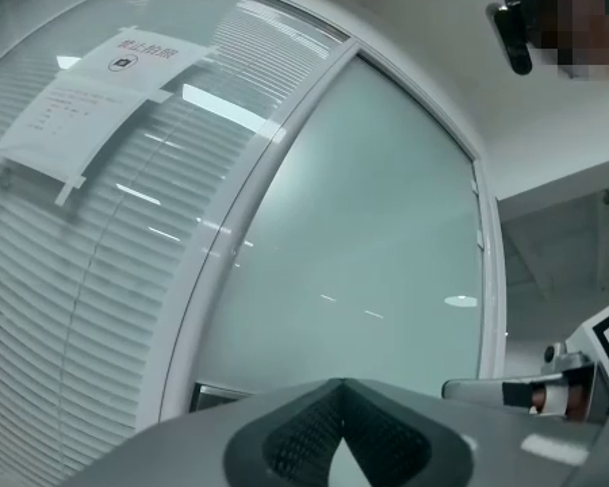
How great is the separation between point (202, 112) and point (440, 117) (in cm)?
95.6

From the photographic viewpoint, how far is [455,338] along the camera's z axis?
42.5 centimetres

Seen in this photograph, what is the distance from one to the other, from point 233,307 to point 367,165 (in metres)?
0.427

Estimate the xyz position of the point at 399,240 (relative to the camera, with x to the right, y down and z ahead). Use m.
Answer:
(0.222, -0.013, 0.447)

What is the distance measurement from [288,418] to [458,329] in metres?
0.603

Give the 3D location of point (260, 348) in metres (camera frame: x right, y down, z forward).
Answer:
(-0.069, 0.150, 0.276)

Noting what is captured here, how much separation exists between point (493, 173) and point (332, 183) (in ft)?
3.425

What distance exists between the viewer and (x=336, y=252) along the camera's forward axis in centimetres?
37.3

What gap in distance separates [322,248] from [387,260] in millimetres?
156

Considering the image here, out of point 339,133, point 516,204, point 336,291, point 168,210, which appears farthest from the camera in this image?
point 516,204

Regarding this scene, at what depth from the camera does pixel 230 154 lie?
1.075 feet

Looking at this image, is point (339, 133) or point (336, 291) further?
point (339, 133)

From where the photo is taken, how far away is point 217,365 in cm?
24.8

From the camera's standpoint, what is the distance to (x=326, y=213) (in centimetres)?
39.1

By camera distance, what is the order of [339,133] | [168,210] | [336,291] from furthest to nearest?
[339,133]
[336,291]
[168,210]

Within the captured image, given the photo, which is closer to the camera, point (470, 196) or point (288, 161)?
point (288, 161)

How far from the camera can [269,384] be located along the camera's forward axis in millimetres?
261

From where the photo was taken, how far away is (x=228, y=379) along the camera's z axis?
0.809 ft

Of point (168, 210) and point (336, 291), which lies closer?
point (168, 210)

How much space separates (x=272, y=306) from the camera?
0.995 ft

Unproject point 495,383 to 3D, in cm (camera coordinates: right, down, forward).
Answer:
(14.5, 10.5, 9.0)

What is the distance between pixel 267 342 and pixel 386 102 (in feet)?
2.648

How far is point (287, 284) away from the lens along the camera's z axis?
1.055ft
